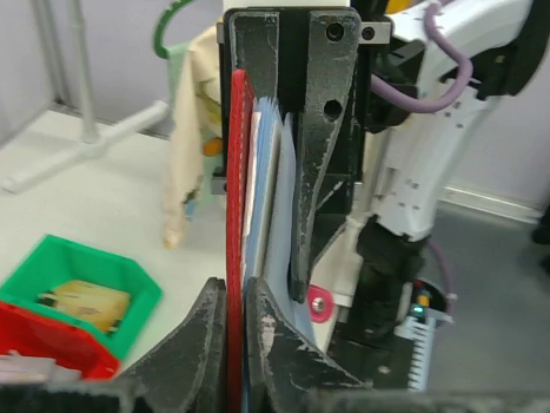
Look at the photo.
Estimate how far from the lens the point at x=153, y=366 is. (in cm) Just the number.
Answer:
8.0
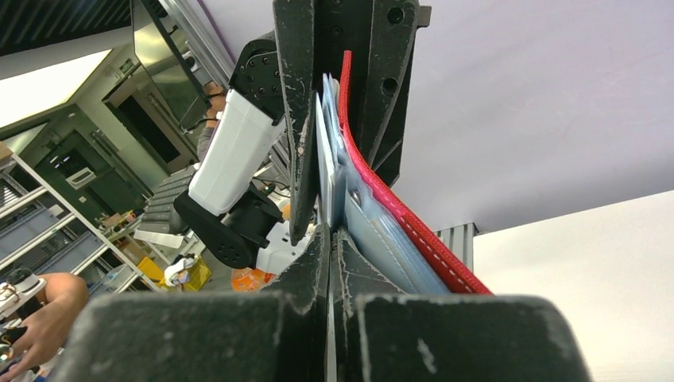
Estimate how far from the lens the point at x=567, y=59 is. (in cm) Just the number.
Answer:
50.7
